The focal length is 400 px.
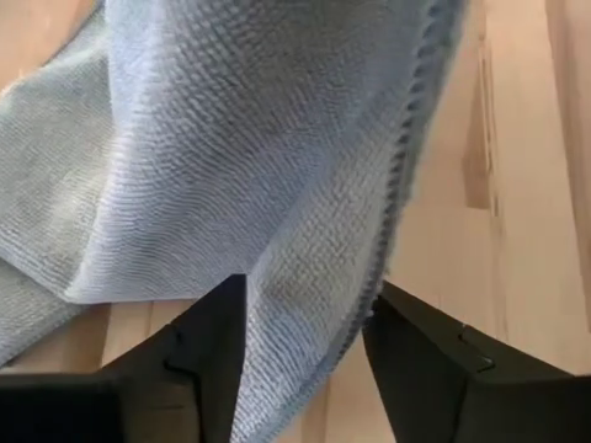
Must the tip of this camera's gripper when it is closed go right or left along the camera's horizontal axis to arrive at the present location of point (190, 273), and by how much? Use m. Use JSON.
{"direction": "left", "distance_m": 0.041}

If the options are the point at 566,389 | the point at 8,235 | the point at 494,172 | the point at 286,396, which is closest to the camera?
the point at 566,389

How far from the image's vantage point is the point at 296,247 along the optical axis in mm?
94

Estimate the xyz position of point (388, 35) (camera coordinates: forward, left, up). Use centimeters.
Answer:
(7.5, -1.7, 3.5)

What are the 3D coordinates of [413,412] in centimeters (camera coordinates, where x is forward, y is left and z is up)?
(7.7, -2.2, -3.7)

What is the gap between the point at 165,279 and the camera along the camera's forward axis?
143 millimetres

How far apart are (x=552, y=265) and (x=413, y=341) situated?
16.3 cm

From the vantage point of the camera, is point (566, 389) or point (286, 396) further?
point (286, 396)

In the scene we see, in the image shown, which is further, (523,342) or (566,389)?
(523,342)

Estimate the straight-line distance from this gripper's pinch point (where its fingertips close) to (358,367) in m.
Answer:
0.08

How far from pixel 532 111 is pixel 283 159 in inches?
7.60

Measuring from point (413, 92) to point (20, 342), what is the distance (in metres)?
0.17

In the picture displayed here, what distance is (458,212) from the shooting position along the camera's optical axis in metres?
0.20

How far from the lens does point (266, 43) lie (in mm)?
76

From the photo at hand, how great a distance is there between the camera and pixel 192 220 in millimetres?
114

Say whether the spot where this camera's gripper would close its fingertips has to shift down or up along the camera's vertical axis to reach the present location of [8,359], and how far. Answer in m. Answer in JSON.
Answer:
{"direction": "down", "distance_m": 0.038}

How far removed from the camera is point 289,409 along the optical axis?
0.11 meters

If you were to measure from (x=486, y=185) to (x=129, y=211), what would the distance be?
0.18m

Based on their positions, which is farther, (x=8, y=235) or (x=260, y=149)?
(x=8, y=235)

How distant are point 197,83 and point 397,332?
0.214 ft

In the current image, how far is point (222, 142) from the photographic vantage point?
0.09 meters

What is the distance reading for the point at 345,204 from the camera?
0.09m

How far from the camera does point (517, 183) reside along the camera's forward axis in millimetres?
213

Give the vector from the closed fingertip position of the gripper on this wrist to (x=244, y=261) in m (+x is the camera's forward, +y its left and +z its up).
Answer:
(0.019, 0.020, 0.007)

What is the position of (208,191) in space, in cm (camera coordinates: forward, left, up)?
(10.4, 2.3, 0.8)

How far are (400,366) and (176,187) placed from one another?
6.8cm

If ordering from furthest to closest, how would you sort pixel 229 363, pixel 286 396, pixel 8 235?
pixel 8 235 > pixel 286 396 > pixel 229 363
